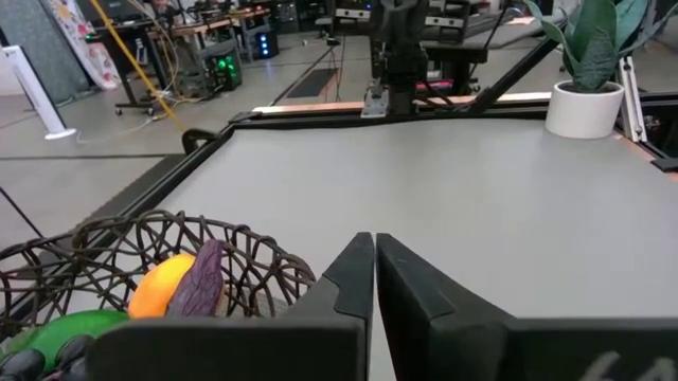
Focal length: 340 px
If I'm looking through this camera, how far away is the spot at 331,224? No need to be exact. Use a full sentence.
From the look of it, the spot at 331,224 is 42 centimetres from the camera.
The spot at 111,294 vs the spot at 215,97: is the first one farther from the camera? Return a boolean.
False
Depth reading at the spot at 662,59? No need to be exact. Use a full sentence.
The distance between the camera and the spot at 662,59 comes out to 347 centimetres.
Is the spot at 400,24 more remote from the camera than the spot at 254,40? Return a boolean.
False
How far from the camera would you say the spot at 299,119 is? No need to be exact. Use a full sentence.
The estimated depth of the spot at 299,119 from the camera is 74 centimetres.
Give an estimate of the distance between the spot at 254,40 and the spot at 299,119. No need to be exact. Use a full sentence.
As the crow flies, the spot at 254,40 to the spot at 299,119 is 531 centimetres.
